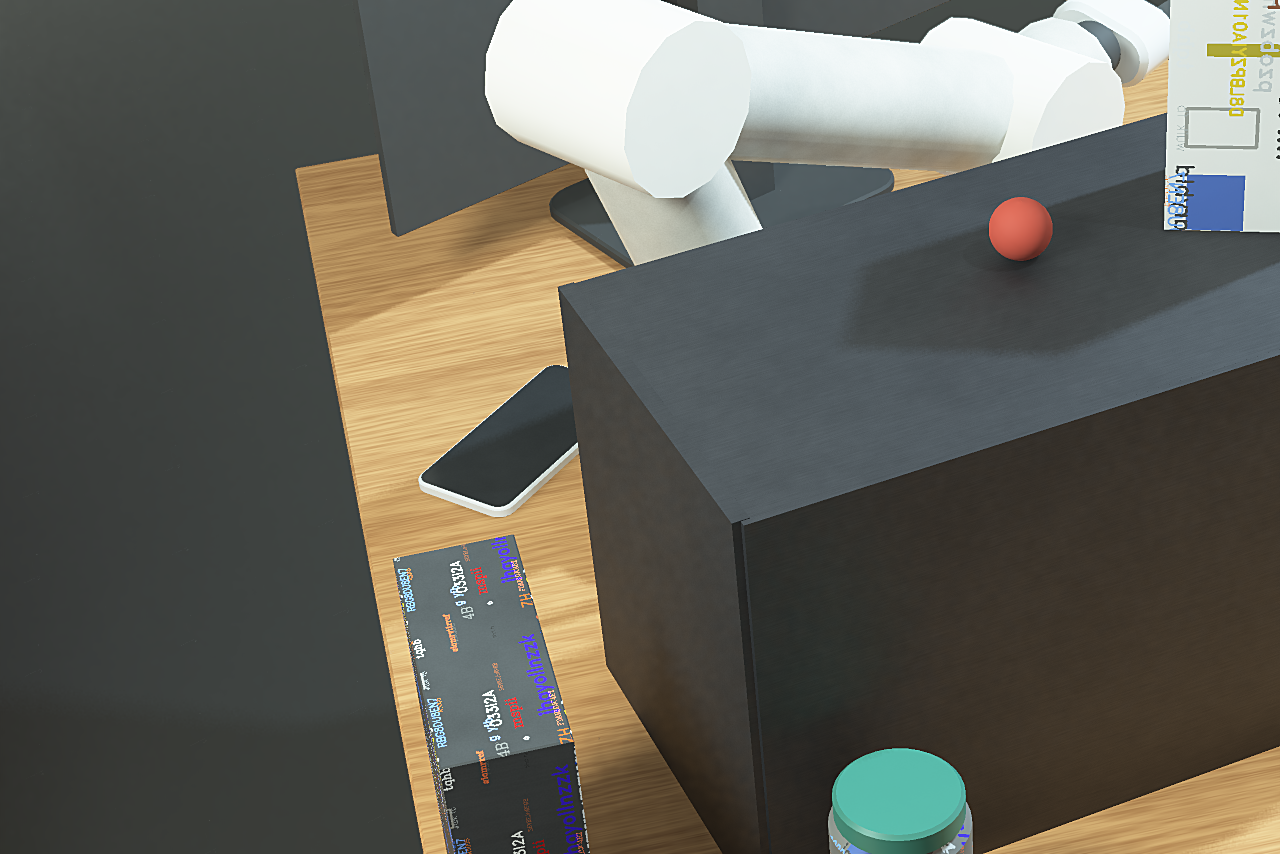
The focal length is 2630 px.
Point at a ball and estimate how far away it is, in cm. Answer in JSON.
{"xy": [1020, 229], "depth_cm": 134.6}
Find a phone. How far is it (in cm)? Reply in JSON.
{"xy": [510, 449], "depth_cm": 171.1}
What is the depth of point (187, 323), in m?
3.383
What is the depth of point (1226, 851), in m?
1.372
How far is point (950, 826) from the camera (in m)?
1.236
